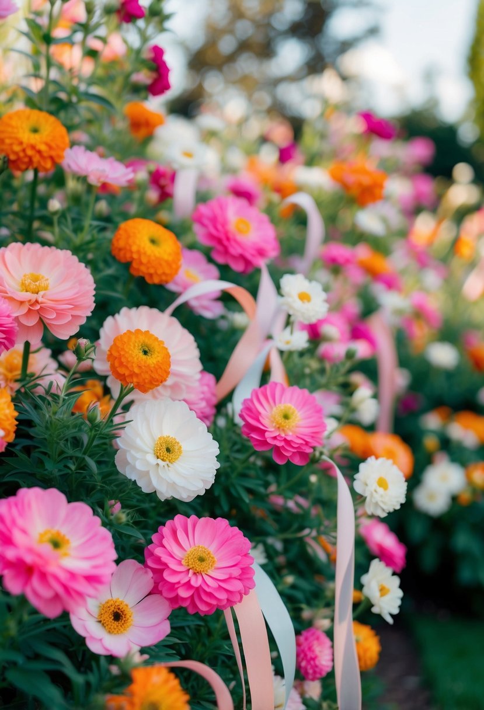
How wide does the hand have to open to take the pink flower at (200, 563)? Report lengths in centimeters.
About 7.1 cm, judging by the image.
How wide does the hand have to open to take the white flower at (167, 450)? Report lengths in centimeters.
About 7.3 cm, judging by the image.
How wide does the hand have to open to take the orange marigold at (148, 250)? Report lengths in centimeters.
About 5.8 cm, judging by the image.
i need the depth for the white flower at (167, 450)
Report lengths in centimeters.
I'd say 63.7 cm.
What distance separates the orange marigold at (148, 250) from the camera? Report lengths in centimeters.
It's roughly 74.6 cm from the lens.
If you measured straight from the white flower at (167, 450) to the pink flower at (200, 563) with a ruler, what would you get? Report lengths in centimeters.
Straight line: 7.8 cm.
